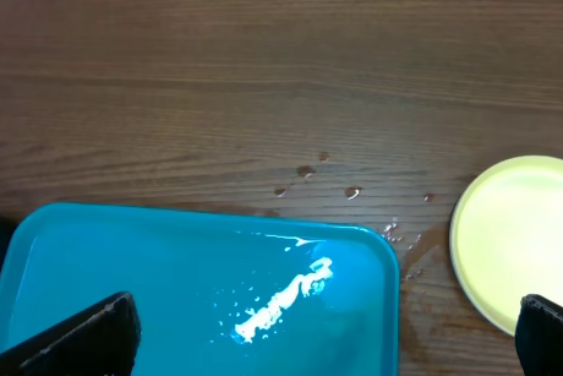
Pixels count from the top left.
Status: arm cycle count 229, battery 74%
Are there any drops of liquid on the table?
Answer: Yes, several drops.
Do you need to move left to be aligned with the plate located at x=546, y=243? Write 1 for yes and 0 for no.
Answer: 0
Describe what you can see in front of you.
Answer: A dark wooden surface holds a blue tray at the lower left and a round pale yellow item, like a plate or lid, at the right. Drops of clear liquid are scattered on the wood between them, and the tray has a bright, shiny patch on it. Two black gripper fingers show at the lower edges of the view.
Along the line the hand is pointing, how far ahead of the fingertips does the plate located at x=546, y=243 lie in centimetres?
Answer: 27.3cm
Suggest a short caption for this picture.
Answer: Blue tray and yellow disc on wet wood
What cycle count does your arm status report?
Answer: 229
